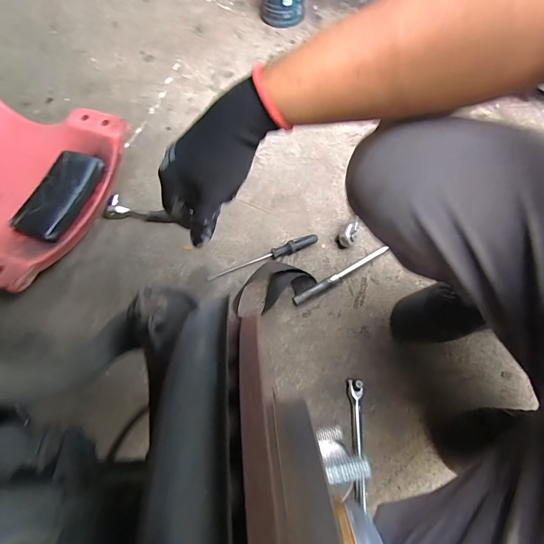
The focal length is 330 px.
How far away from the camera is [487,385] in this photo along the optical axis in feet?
2.006

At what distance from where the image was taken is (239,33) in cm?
97.3

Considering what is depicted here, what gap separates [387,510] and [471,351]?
37.3 centimetres

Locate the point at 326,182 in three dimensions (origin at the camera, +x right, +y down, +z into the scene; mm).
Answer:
(128, -210, 787)

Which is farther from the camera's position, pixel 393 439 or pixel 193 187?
pixel 393 439

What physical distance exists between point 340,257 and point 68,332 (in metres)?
0.563

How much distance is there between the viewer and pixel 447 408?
0.599 metres

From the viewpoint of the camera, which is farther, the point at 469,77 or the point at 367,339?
the point at 367,339

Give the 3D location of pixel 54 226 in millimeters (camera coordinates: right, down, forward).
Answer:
(-411, -87, 630)

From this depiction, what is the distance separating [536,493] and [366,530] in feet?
0.732

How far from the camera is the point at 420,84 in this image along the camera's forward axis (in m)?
0.232

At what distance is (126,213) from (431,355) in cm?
69.4

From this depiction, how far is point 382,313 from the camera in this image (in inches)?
26.08

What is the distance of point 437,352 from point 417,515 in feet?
1.099

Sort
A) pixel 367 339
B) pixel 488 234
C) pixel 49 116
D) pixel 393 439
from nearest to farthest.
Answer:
pixel 488 234 < pixel 393 439 < pixel 367 339 < pixel 49 116

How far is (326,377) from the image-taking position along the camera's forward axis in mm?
620

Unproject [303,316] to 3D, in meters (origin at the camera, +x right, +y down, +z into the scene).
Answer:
(0.063, 0.088, 0.663)

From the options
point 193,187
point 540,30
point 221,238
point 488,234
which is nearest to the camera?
point 540,30

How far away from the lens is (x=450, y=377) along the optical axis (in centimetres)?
62.3

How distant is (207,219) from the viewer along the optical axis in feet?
1.081

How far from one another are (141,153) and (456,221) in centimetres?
76.2

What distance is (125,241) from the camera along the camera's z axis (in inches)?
28.73

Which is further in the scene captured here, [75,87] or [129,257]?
[75,87]
